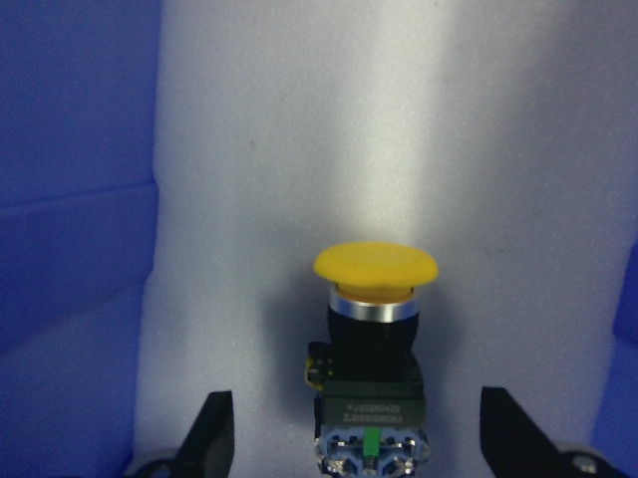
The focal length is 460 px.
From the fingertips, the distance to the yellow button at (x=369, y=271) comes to 5.1 cm.
